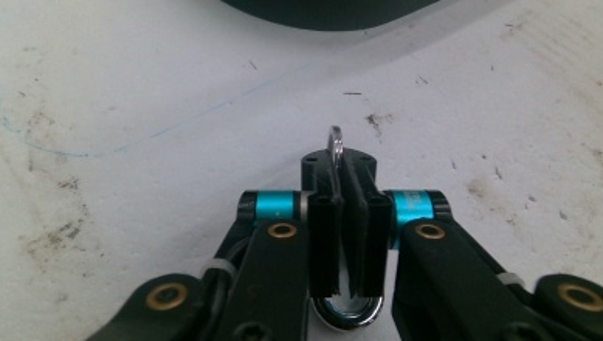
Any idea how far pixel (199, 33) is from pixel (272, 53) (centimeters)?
roughly 3cm

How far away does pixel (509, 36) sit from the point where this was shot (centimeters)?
roughly 20cm

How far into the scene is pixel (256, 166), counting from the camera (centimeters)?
roughly 13cm

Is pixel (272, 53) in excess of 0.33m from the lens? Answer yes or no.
no

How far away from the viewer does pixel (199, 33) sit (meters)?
roughly 0.15m

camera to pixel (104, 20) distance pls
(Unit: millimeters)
roughly 150mm

